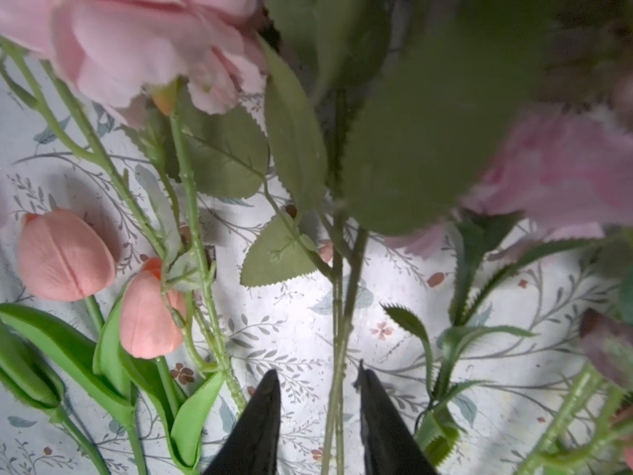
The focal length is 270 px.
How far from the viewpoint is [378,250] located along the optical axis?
0.407 ft

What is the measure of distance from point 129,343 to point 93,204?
0.072m

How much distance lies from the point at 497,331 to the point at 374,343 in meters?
0.059

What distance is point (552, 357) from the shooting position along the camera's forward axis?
125 millimetres

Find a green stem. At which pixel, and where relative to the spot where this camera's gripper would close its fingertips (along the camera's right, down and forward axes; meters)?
(338, 329), offset (0.008, -0.005, 0.042)

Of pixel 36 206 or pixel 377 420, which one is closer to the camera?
pixel 377 420

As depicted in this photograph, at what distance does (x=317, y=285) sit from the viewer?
0.136 m

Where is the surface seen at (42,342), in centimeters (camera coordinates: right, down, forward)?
(-15.4, 5.5, 15.5)

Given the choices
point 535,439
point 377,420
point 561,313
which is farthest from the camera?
point 535,439

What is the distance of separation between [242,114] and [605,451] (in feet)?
0.780

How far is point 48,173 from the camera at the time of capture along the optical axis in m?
0.145

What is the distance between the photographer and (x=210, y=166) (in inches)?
4.88

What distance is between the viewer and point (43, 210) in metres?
0.154

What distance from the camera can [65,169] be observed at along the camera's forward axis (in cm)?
14.2

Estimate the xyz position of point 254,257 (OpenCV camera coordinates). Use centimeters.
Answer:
(-3.1, 0.9, 13.8)

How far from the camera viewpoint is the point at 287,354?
0.155 m

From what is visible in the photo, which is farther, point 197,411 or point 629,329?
point 197,411

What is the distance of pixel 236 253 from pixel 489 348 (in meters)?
0.134
